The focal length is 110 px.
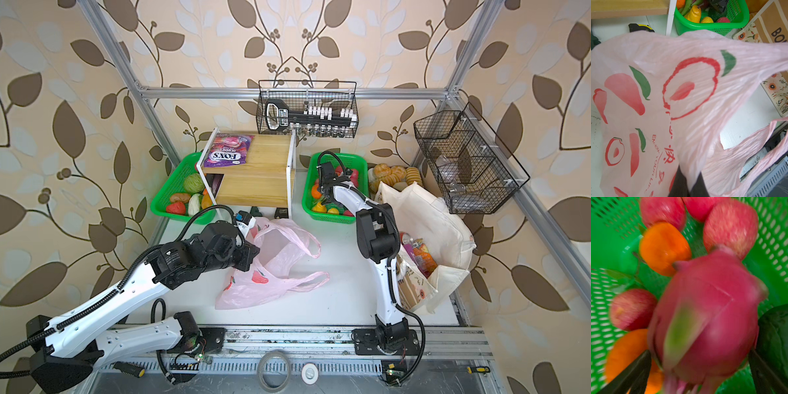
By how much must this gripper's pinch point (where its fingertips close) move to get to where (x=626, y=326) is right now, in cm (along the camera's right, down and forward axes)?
(-8.2, -1.4, 4.5)

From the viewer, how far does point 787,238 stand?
91 mm

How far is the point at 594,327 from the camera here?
0.144 metres

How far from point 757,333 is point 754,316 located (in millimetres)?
25

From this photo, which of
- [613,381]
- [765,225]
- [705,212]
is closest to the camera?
[613,381]

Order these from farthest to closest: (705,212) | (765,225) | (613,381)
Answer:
(705,212) > (765,225) > (613,381)

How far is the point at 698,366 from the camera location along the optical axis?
7.2 centimetres

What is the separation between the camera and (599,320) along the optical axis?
0.492ft

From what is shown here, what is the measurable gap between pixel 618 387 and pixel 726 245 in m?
0.129

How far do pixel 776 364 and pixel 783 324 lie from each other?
0.029 meters

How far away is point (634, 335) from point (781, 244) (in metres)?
0.173

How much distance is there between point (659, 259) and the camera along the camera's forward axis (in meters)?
0.126

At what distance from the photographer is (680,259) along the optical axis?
0.132m

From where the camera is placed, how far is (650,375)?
0.105 meters

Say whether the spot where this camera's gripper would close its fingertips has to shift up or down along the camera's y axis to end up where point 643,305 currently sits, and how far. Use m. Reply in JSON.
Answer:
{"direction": "up", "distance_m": 0.037}

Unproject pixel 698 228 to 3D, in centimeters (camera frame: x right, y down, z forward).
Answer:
(1.5, -9.5, 16.5)

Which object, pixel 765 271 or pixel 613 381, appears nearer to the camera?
pixel 613 381

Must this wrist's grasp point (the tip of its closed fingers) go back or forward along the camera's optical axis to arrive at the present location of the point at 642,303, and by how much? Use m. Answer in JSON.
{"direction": "forward", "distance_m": 0.048}

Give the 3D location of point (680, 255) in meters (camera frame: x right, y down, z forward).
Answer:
(-0.010, -0.045, 0.132)

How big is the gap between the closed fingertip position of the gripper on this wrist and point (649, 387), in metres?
0.054

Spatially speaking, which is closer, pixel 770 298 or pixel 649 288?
pixel 770 298

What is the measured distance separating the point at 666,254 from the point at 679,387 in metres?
0.114

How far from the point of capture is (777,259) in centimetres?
10.9

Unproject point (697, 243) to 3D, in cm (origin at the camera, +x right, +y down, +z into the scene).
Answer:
(1.3, -7.4, 16.4)

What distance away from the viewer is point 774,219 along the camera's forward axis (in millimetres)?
96

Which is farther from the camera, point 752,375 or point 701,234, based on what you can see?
point 701,234

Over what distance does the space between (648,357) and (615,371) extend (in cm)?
4.7
